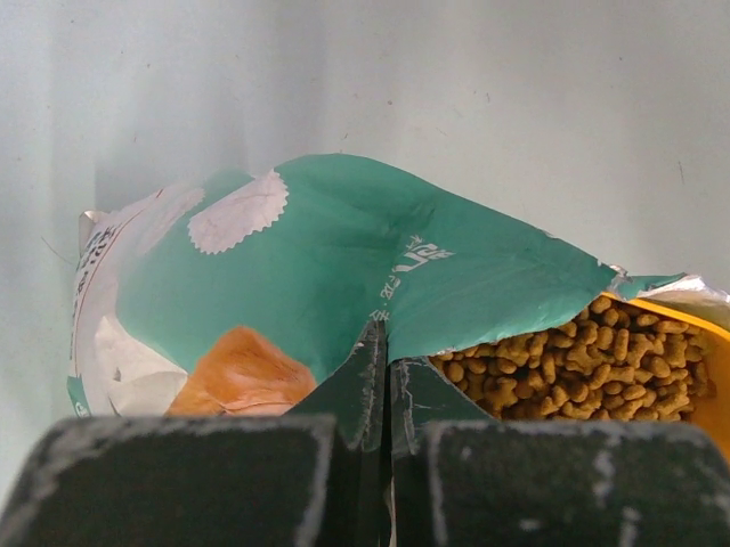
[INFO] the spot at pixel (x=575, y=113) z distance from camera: 51 cm
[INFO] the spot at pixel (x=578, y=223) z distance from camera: 49 cm
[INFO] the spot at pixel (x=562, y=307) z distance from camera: 12 cm
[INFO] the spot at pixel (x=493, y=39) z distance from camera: 51 cm
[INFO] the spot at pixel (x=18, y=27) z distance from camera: 42 cm
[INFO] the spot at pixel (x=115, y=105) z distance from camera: 43 cm
